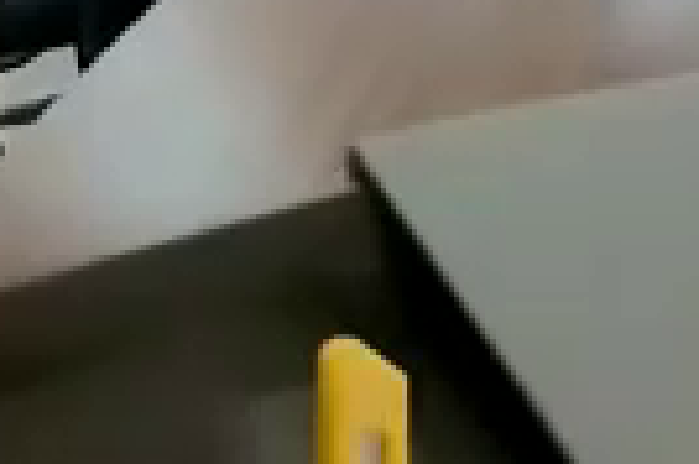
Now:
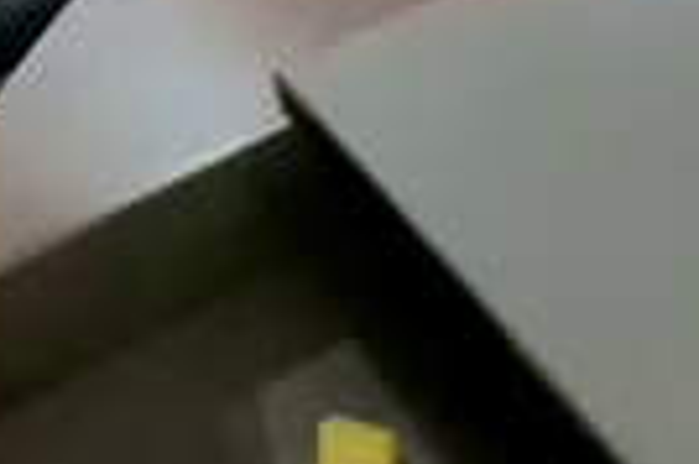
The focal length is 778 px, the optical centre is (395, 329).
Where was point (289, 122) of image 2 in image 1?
[355, 187]
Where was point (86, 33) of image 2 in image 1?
[150, 55]
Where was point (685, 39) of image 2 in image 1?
[679, 183]
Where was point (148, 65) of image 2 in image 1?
[206, 97]
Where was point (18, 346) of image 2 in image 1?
[91, 325]
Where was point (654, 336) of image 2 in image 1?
[626, 404]
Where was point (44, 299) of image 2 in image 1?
[125, 290]
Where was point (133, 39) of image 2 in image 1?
[193, 69]
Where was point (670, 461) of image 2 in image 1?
out of view
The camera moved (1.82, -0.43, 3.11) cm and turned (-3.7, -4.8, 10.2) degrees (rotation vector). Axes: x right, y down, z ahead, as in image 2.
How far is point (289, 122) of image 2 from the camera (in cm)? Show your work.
Same point in image 1: (355, 187)
Lens distortion: small
Corrected for the turn = (355, 187) rotated by (3.7, 4.8, -10.2) degrees = (390, 139)
Shift in x = 390 - 289 = 101 px
Pixels from centre = 390 - 395 = -5 px
Depth = (focal length × move right - pixels from centre × move ahead) / shift = (778 × 1.82 - (-5) × 3.11) / 101 = (1415.96 - (-15.55)) / 101 = 1431.51 / 101 = 14.2 cm
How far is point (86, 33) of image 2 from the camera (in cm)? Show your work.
Same point in image 1: (150, 55)
Lens distortion: too large to triangulate
Estimated depth ≈ 24.9 cm
